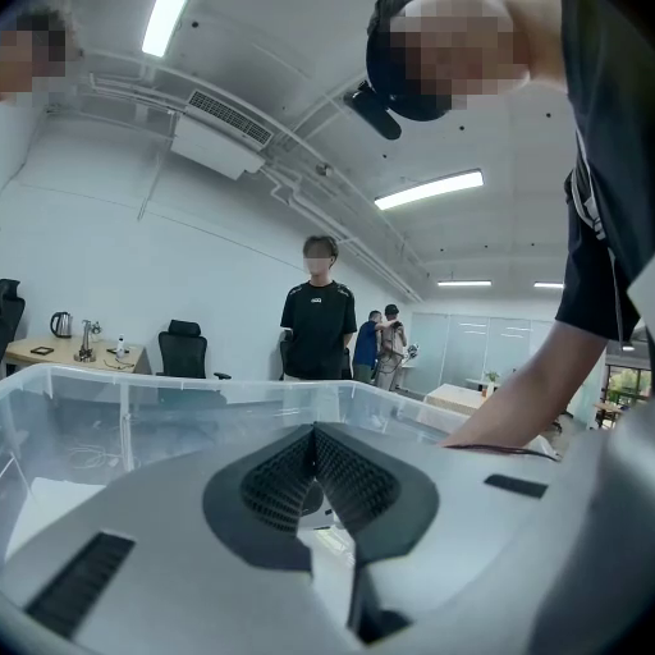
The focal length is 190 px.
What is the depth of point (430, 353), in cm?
503.2
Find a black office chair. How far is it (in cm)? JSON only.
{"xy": [179, 348], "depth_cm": 178.1}
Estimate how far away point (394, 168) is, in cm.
222.4
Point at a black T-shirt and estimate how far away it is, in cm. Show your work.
Pixel: (316, 326)
Endpoints: (292, 330), (355, 330)
Size in the image = 355 - 292 = 63 px
True size: about 43.0 cm
Depth = focal length * true size / size in the image = 190 * 43.0 / 63 = 129.7 cm
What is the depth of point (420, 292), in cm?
566.0
